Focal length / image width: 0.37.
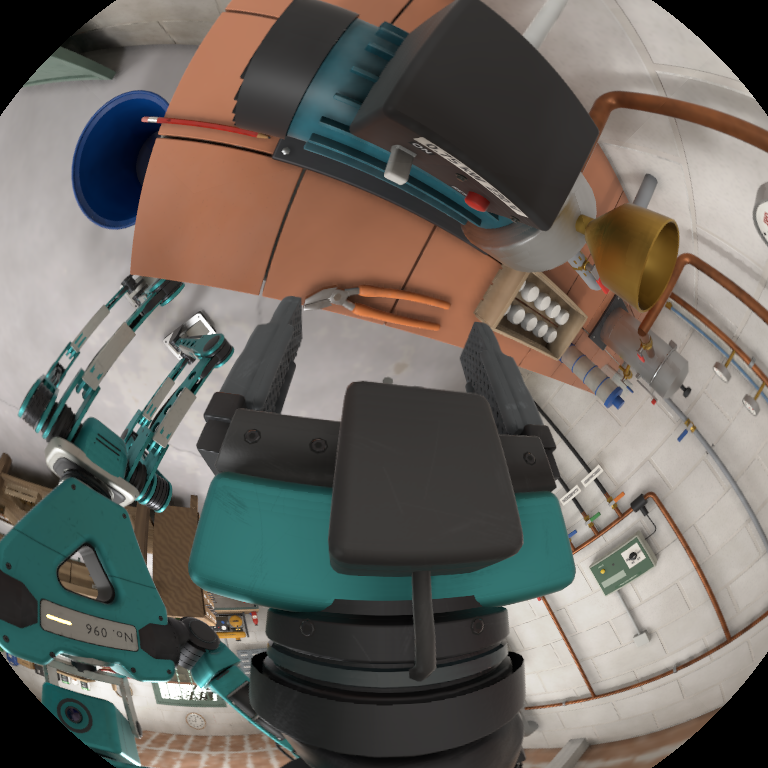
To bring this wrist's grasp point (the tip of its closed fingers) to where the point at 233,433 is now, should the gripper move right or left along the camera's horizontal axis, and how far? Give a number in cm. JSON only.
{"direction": "left", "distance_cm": 4.1}

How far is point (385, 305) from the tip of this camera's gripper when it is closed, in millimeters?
297

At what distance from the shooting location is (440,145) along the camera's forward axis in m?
0.105

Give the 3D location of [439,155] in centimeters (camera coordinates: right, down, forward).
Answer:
(3.1, -12.8, 11.9)

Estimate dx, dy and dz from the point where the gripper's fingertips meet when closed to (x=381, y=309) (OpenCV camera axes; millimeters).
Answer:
(-5, -88, 284)

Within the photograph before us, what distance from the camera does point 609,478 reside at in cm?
97.5

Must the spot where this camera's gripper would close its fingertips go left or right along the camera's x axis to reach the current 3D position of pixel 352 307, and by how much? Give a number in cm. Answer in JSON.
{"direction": "left", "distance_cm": 4.8}

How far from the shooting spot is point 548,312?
21.58 inches

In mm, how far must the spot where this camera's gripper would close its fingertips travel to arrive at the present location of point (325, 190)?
263

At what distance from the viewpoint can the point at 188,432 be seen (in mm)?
1175

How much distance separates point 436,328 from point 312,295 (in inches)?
8.83

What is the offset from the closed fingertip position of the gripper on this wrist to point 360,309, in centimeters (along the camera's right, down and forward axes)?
(-3.6, -7.9, 25.3)

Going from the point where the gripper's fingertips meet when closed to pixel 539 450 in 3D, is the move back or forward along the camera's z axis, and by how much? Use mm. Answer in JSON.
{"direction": "back", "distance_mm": 77}

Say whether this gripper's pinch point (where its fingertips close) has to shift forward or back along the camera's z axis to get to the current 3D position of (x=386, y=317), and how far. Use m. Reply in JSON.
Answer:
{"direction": "forward", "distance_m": 0.279}

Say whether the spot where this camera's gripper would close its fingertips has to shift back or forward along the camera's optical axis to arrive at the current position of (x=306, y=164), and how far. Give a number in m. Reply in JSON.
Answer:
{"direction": "forward", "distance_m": 0.097}

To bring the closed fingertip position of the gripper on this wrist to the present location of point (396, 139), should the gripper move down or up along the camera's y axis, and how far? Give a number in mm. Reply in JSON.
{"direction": "up", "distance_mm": 110}

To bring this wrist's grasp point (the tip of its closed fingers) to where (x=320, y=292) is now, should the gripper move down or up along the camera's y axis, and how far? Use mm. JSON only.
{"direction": "up", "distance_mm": 96}

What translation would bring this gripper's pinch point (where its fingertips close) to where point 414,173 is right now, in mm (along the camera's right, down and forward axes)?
(25, -153, 43)
